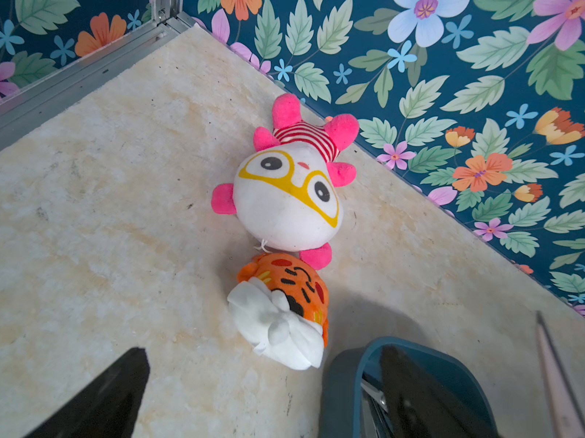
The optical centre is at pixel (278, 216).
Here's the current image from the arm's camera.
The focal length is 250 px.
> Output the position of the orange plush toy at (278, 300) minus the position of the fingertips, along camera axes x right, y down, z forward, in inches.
(0.3, 0.4, 4.1)
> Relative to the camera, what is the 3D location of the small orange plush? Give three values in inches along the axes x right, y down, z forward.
(0.6, 1.8, 8.9)
